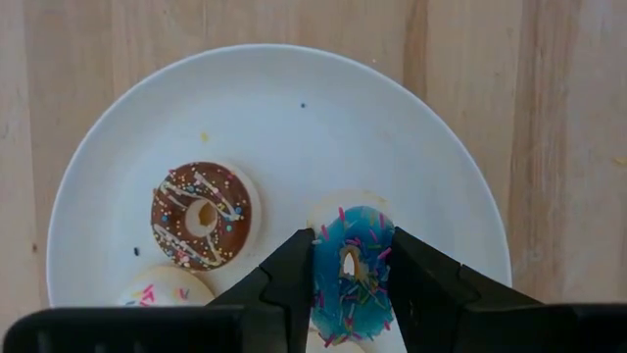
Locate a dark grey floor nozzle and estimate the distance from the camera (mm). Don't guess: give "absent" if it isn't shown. absent
How much distance lies between the surface at (131, 187) and the surface at (29, 107), point to point? 74mm or so.
At which pixel can you see a small blue sprinkled donut, and how far away, in mm? Don't guess: give "absent" if it isn't shown. (351, 267), 96mm
Next: the surface at (536, 297) or the surface at (426, 287), which is closer to the camera? the surface at (426, 287)
